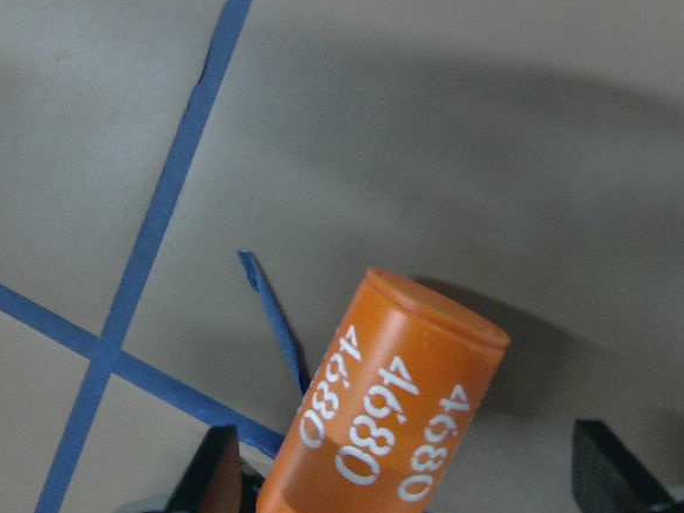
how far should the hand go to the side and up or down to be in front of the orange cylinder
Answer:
Right: 0.0 cm, up: 2.5 cm.
